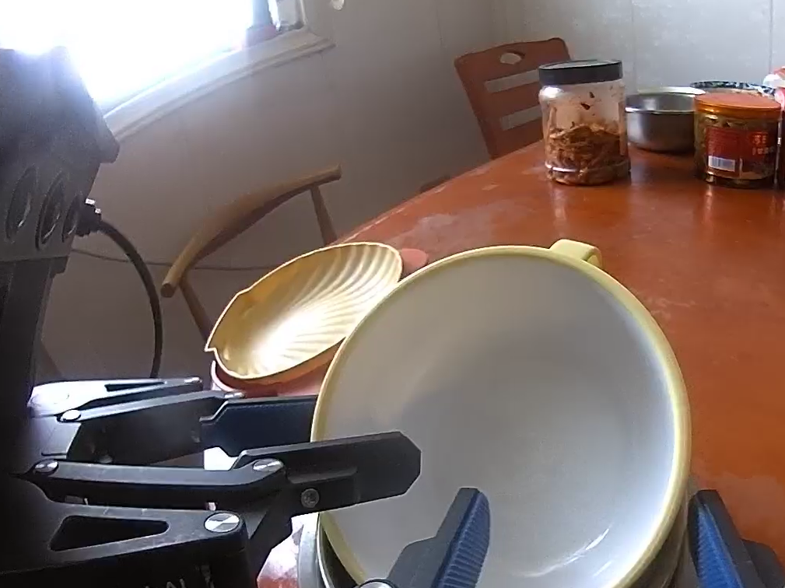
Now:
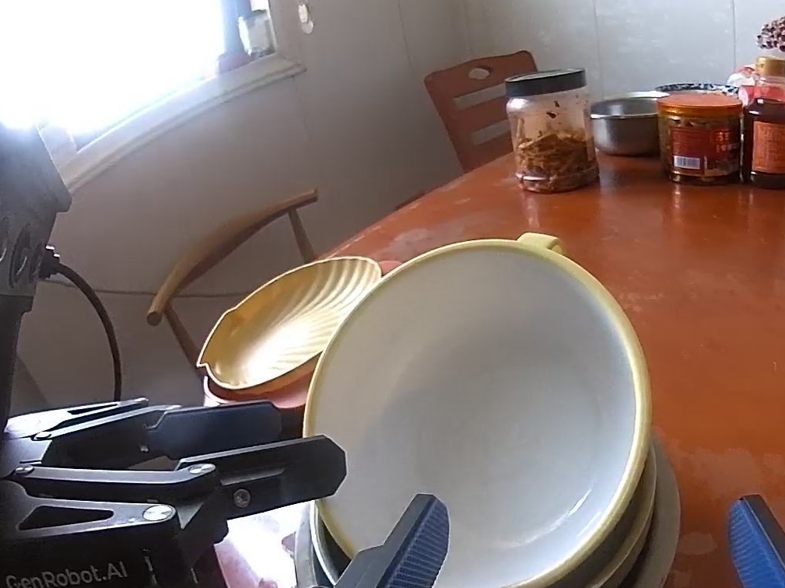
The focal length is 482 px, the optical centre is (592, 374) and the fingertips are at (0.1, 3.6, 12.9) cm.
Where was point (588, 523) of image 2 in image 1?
[617, 556]
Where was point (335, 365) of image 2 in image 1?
[352, 364]
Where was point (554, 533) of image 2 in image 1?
[578, 564]
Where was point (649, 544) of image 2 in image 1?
[676, 579]
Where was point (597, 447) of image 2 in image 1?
[628, 475]
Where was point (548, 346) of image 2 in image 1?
[580, 362]
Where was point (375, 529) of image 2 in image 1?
[384, 554]
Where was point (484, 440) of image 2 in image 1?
[504, 462]
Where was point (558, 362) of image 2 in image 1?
[589, 380]
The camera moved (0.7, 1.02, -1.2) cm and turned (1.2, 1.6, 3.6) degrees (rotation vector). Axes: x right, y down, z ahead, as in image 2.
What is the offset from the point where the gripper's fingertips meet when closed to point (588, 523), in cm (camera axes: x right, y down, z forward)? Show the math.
In image 1: (617, 556)
Lens distortion: too large to triangulate
Depth by eye ≈ 14.0 cm
Right of the camera ≈ -0.1 cm
Down from the camera ≈ 4.5 cm
Offset = (right, down, depth) - fingertips = (-0.1, 4.5, 14.0) - (0.1, 3.6, 12.9) = (-0.2, 0.9, 1.1) cm
Between the fingers? maybe
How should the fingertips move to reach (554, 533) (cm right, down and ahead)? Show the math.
In image 1: (578, 564)
Lens distortion: too large to triangulate
Depth by eye ≈ 14.8 cm
Right of the camera ≈ -1.2 cm
Down from the camera ≈ 5.1 cm
Offset = (right, down, depth) - fingertips = (-1.2, 5.1, 14.8) - (0.1, 3.6, 12.9) = (-1.3, 1.5, 1.9) cm
Between the fingers? no
